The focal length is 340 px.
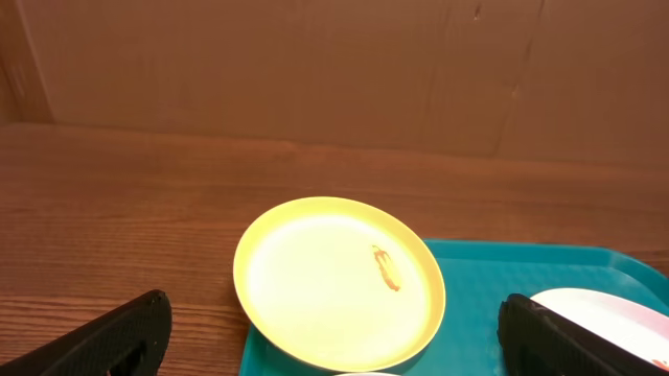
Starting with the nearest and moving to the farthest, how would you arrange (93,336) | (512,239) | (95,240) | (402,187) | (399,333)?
(93,336)
(399,333)
(95,240)
(512,239)
(402,187)

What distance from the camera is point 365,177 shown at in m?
0.516

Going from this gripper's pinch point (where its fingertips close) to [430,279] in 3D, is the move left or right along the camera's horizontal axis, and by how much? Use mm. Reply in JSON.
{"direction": "right", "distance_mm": 88}

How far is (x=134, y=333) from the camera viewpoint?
0.256 ft

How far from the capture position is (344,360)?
25.1 centimetres

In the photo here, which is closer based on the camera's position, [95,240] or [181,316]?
[181,316]

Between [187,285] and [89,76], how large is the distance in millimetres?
457

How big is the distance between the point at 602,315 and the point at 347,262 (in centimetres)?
23.8

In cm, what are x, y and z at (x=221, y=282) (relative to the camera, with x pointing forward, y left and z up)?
(31.5, 10.7, -8.7)

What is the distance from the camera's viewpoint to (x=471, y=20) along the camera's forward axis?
1.716 feet

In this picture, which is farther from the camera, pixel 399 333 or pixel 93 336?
pixel 399 333

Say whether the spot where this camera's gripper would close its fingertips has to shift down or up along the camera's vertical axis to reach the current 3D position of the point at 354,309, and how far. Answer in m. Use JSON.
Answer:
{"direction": "down", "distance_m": 0.070}

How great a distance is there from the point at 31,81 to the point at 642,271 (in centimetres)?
89.3

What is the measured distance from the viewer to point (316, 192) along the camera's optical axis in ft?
1.534

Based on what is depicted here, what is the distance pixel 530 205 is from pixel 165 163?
53.6 centimetres

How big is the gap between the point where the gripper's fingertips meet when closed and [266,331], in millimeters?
173

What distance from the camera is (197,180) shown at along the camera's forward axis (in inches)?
18.46

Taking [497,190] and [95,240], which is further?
[497,190]

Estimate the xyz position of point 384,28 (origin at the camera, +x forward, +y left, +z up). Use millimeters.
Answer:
(526, -75, 250)

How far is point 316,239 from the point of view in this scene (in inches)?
13.44

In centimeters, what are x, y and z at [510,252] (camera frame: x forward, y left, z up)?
(37.9, -19.6, -7.1)

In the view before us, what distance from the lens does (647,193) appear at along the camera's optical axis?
1.800ft

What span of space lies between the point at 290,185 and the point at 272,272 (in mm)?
193

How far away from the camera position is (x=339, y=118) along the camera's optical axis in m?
0.595

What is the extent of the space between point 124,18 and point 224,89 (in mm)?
173

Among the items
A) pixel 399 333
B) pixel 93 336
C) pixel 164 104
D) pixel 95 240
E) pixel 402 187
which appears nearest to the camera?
pixel 93 336

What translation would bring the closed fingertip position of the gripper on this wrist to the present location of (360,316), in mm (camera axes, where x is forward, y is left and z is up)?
(191, -21, -74)
